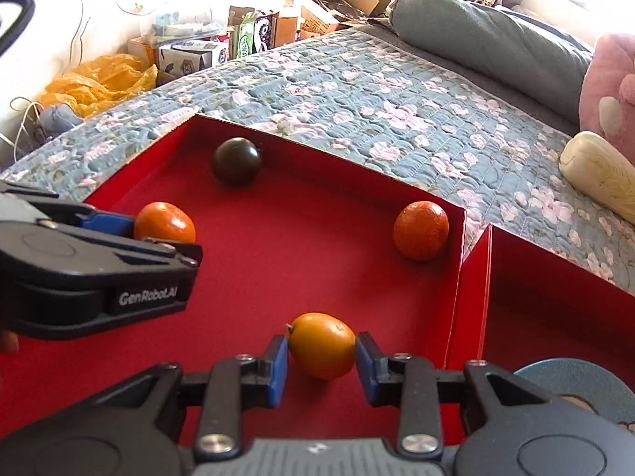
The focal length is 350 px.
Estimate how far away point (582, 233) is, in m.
0.305
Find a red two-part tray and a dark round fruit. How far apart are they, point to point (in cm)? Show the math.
Red two-part tray: pixel (296, 242), depth ≈ 23.6 cm
Dark round fruit: pixel (237, 159), depth ≈ 24.4 cm
Offset in the image plane ≈ 7.6 cm
Depth offset = 24.4 − 23.6 = 0.8 cm
Total distance = √(offset in the image plane² + depth offset²) = √(7.6² + 0.8²) = 7.6 cm
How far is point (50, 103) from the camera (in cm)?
72.1
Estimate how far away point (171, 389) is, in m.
0.075
